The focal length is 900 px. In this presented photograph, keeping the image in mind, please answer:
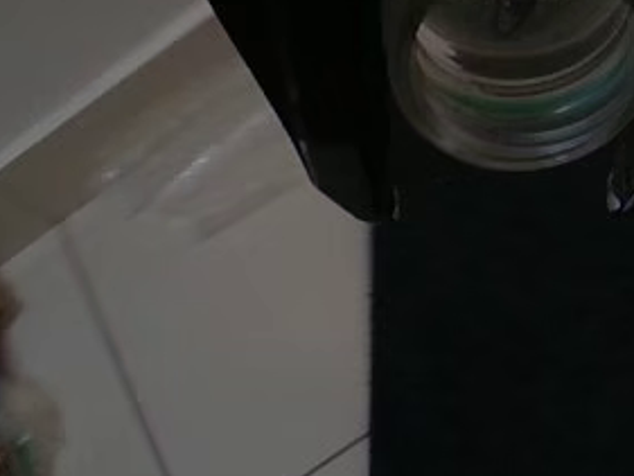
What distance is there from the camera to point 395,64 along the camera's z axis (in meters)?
0.090

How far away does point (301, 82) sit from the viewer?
79 millimetres

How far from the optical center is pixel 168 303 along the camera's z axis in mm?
814

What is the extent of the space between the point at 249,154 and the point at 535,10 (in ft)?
2.429

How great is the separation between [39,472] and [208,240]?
0.821 ft

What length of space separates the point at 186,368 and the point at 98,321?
0.340 ft

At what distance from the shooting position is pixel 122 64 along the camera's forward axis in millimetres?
816

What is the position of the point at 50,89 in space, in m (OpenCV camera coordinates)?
(-0.223, -0.124, 0.811)

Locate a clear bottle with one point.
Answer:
(524,1)

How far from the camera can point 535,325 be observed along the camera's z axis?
679 millimetres

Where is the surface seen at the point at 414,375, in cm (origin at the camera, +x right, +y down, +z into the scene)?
(7.8, 11.0, 70.5)

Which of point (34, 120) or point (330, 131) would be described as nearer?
point (330, 131)

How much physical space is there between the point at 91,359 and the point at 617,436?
46.4 cm

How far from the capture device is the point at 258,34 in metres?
0.076

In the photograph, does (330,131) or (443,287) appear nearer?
(330,131)

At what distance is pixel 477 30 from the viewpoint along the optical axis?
0.294 ft

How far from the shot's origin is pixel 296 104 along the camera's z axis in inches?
3.22
